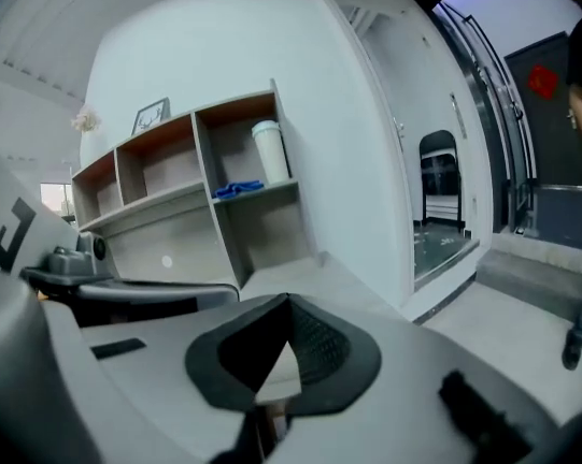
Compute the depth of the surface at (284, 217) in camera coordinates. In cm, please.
57.4 cm.
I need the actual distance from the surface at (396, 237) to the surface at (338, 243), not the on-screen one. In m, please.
0.291 m.
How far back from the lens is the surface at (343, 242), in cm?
62.6 cm.
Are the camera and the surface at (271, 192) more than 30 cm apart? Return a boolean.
True
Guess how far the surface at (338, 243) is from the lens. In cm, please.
62.4 cm.
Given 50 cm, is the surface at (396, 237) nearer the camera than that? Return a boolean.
False
